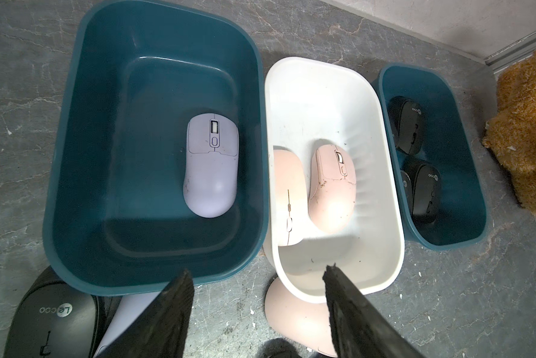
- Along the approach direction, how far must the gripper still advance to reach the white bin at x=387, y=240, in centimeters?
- approx. 11.7 centimeters
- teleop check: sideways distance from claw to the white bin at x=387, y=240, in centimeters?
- right by 15.2 centimeters
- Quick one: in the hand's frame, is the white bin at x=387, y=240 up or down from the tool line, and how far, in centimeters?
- down by 9.2 centimeters
